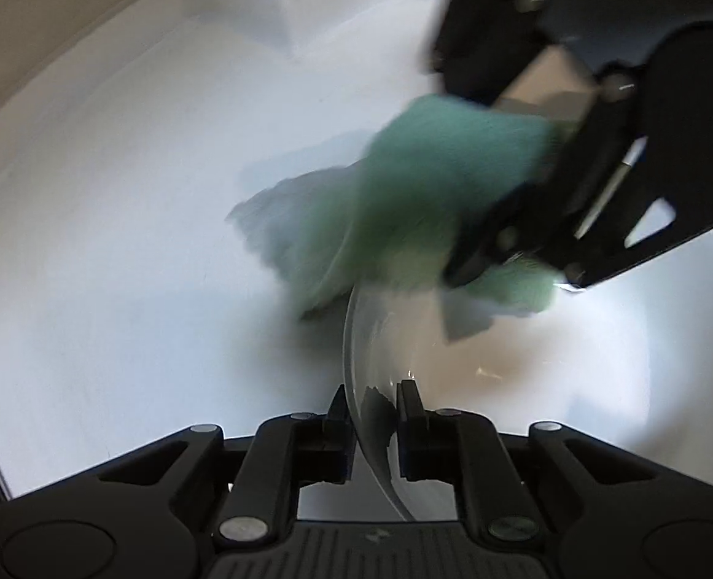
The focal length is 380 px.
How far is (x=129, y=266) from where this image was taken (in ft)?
0.70

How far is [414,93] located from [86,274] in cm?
26.4

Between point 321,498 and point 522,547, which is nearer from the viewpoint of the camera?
point 522,547

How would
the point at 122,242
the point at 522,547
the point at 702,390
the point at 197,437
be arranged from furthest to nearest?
1. the point at 122,242
2. the point at 702,390
3. the point at 197,437
4. the point at 522,547

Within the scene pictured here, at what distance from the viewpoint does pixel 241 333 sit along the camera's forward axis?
0.609ft

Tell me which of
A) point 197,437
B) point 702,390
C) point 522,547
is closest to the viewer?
point 522,547

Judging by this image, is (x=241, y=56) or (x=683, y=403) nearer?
(x=683, y=403)

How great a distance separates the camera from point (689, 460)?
0.14m

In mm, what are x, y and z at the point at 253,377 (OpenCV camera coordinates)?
(-49, 42, 175)

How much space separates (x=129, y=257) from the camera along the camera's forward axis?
215 millimetres

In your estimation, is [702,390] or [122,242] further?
[122,242]

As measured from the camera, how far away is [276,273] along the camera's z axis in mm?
198

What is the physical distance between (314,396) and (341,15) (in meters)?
0.34

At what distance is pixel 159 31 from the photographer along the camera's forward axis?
0.942 ft

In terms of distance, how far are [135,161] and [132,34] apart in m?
0.17

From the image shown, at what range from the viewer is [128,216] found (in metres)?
0.23

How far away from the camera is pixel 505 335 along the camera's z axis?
6.92 inches

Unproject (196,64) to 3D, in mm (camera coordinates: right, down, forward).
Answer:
(-155, -213, 296)

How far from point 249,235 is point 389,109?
13.0 cm

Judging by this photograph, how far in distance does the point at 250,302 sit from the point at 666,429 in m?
0.24

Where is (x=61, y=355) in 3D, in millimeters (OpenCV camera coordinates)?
(-193, 41, 191)

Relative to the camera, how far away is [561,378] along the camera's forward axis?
0.550ft
